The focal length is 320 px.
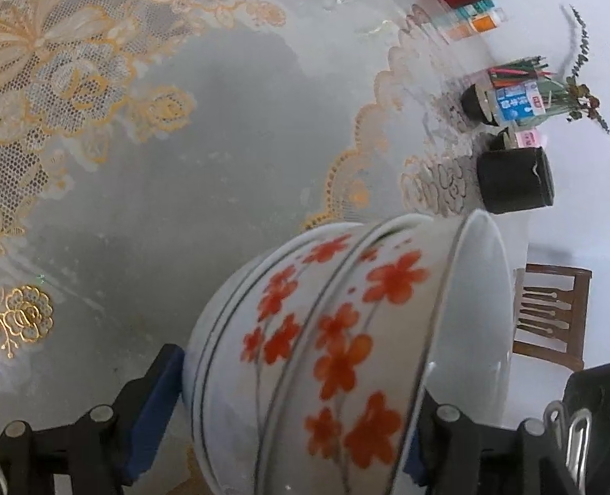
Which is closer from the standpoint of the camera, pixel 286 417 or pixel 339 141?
pixel 286 417

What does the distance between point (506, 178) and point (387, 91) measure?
22.3 cm

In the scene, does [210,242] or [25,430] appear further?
[210,242]

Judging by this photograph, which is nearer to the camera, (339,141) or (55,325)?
(55,325)

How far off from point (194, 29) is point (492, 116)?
1.438ft

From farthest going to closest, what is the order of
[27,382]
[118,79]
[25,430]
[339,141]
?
1. [339,141]
2. [118,79]
3. [27,382]
4. [25,430]

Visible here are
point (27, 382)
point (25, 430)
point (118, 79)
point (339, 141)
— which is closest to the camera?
point (25, 430)

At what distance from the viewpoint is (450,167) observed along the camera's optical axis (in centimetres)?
33.1

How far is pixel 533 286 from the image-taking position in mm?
1021

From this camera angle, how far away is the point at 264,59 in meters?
0.178

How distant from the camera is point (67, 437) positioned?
5.4 cm

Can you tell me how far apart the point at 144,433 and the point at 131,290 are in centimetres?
7.6

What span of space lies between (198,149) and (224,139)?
0.017 metres

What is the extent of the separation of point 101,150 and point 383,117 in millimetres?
219

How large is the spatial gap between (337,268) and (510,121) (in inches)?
32.10

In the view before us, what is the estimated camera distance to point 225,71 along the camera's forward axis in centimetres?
16.1

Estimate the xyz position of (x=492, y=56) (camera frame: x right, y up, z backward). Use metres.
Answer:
(0.521, 0.519, -0.632)

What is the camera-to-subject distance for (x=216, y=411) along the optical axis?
0.074 meters

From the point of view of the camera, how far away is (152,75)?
134 mm

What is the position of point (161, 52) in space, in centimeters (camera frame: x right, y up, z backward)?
(-7.4, 10.9, -13.6)

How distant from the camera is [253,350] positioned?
0.074 metres

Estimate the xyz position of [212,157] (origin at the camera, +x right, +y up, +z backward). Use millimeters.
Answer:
(-47, 47, -155)

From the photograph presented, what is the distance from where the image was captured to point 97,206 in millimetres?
118
